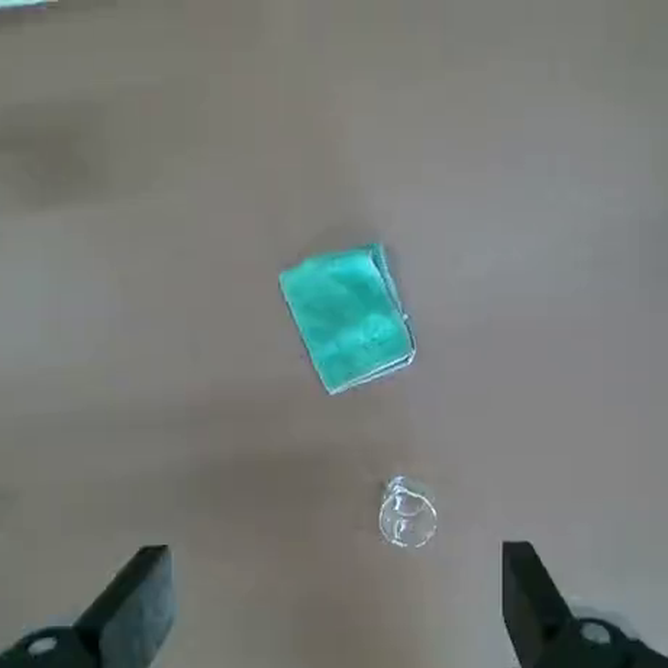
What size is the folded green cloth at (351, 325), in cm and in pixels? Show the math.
Physical size ≈ 14.8 cm
Opposite edges: (325, 254), (372, 379)
Apparent size = √((372 - 325)² + (379 - 254)²) = 134 px
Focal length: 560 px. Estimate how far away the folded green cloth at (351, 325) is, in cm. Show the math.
Distance = focal length · physical size / apparent size = 560 · 14.8 / 134 = 61.9 cm
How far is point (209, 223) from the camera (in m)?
0.64
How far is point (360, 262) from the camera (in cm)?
60.8
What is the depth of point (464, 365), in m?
0.64
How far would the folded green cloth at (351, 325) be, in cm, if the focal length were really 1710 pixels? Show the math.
Distance = focal length · physical size / apparent size = 1710 · 14.8 / 134 = 188.9 cm
